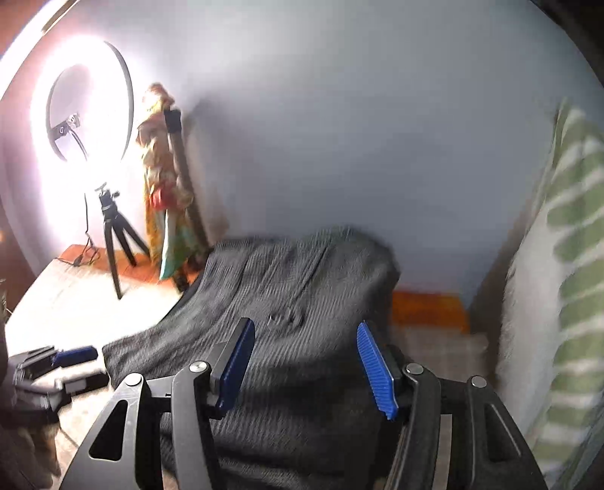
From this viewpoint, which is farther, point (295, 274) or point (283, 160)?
point (283, 160)

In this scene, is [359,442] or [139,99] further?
[139,99]

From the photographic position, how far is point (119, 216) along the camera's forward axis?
0.32 meters

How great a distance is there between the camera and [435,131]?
222 millimetres

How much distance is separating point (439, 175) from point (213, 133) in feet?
1.05

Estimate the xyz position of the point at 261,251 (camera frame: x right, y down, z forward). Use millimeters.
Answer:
(-37, -10, 214)

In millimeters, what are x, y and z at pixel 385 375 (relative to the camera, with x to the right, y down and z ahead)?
(30, 41, 71)

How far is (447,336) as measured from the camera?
291 millimetres

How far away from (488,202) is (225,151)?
0.40 m

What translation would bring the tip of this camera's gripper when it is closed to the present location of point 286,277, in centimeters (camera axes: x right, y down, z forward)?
(-1.2, -2.4, 5.3)

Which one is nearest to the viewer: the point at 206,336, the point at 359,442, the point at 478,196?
the point at 359,442

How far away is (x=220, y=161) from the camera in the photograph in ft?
0.99

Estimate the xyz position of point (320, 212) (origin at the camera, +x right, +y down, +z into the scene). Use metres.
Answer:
(0.030, -0.073, 0.334)

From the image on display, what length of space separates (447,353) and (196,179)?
1.532 ft

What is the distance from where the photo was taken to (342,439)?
0.297 feet

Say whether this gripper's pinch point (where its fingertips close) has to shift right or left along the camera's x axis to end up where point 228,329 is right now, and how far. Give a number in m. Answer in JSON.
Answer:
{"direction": "left", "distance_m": 0.054}

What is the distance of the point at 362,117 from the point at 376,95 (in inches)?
1.38

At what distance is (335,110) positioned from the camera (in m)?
0.24

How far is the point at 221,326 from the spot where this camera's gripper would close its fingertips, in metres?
0.07

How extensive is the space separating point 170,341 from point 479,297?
50.6cm

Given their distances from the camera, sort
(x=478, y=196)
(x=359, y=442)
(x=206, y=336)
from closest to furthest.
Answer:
1. (x=359, y=442)
2. (x=206, y=336)
3. (x=478, y=196)

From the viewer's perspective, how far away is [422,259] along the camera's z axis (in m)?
0.35

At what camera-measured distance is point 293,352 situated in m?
0.13

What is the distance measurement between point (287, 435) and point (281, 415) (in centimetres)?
1.2

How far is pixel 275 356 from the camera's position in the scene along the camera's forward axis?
0.415 feet

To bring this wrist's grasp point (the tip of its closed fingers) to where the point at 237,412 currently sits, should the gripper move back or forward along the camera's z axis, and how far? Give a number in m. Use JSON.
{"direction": "back", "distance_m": 0.030}
